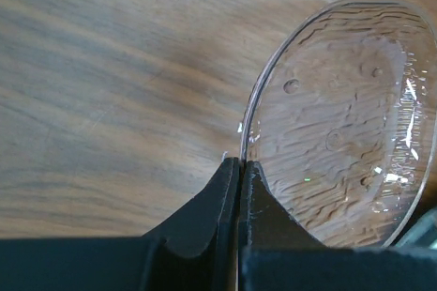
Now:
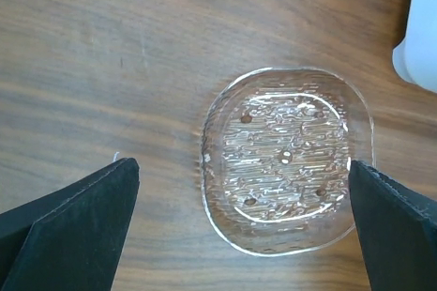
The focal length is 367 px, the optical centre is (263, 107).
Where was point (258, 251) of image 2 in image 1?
hidden
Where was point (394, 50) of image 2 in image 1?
out of view
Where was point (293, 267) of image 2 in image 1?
hidden
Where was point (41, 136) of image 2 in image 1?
[48, 74]
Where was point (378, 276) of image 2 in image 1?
on the gripper
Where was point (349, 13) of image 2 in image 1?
out of view
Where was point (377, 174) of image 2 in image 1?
on the gripper
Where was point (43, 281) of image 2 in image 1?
on the gripper
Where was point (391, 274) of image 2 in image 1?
on the gripper
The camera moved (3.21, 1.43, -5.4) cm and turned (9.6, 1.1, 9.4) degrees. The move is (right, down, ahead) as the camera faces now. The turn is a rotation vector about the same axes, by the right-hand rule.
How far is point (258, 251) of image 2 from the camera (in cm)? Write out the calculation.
Match in image 1: hidden, so can't triangulate
Estimated depth: about 29.3 cm
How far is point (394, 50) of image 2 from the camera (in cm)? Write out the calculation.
Match in image 1: out of view, so can't triangulate
Estimated depth: about 32.7 cm
